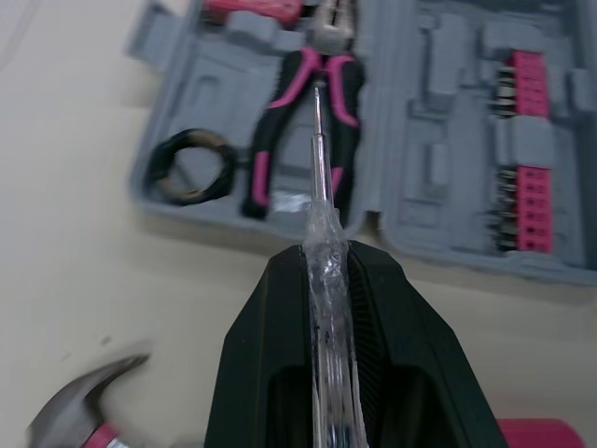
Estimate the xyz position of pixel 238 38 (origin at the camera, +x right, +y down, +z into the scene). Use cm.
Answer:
(-3.4, -11.1, 21.5)

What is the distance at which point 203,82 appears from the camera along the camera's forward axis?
20.6 centimetres

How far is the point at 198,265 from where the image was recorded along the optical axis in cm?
18.8

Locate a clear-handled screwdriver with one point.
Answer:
(322,253)

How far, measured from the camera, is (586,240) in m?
0.177

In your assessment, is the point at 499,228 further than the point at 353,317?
Yes

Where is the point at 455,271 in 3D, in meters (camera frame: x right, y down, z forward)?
(0.079, 0.022, 0.182)

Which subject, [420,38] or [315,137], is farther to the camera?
[420,38]

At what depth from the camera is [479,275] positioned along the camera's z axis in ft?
0.597

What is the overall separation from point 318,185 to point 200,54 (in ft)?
0.464

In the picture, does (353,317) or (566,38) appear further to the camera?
(566,38)

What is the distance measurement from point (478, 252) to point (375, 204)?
0.181ft

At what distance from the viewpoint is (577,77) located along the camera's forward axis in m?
0.208

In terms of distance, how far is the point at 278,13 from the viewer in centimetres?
21.9

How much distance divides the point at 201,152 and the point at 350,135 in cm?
7.8

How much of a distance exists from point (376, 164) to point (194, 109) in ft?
0.342

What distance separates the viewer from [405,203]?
0.184m

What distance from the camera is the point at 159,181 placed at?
0.189 meters
